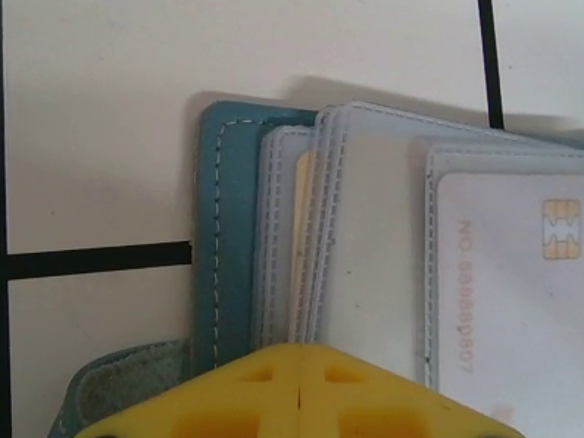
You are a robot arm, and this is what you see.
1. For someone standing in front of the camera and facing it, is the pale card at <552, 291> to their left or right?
left
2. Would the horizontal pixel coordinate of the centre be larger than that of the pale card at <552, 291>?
no
